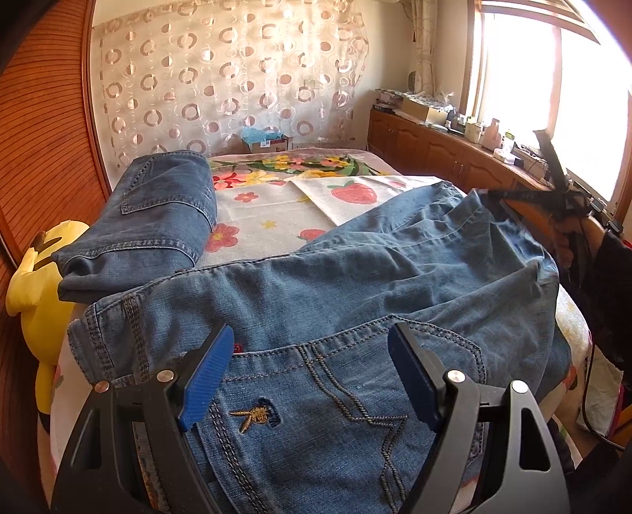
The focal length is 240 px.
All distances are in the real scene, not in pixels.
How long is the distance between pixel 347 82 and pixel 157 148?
1.674m

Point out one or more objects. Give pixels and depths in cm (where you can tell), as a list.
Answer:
- cluttered wooden cabinet [435, 150]: 142.6 cm
- yellow plush toy [40, 277]
- bed [257, 206]: 33.4 cm
- wooden wardrobe [40, 138]

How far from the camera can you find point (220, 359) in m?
0.093

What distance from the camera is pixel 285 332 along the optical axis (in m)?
0.145

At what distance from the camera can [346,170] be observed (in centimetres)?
118.7

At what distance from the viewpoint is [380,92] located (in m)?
1.735

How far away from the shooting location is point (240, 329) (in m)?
0.138

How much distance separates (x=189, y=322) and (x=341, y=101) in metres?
2.205

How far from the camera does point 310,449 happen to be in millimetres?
102

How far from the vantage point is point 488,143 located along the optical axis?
118.7 cm

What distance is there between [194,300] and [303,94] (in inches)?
82.36

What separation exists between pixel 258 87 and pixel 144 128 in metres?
0.975

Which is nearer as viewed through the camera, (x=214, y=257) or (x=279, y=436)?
(x=279, y=436)

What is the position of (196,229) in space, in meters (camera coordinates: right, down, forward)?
(-0.119, -0.039, 0.236)

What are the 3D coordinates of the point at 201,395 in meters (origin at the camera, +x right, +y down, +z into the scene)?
(-0.038, 0.045, 0.072)

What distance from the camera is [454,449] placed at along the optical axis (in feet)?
0.130

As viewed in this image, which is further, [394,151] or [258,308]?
[394,151]

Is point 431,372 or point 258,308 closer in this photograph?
point 431,372
